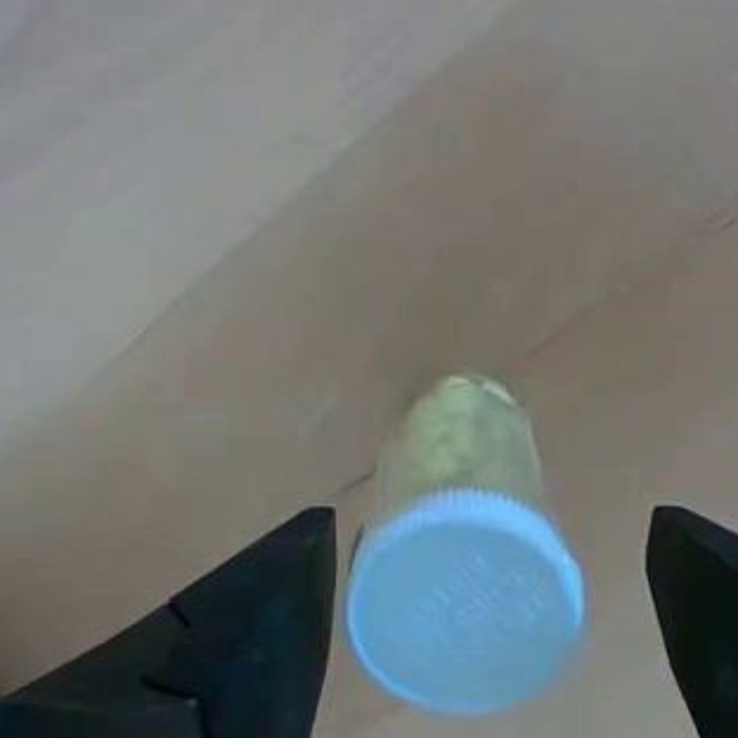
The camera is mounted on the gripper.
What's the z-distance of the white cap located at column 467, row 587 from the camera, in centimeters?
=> 8.6 centimeters.
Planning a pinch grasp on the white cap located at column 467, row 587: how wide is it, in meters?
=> 0.026 meters.
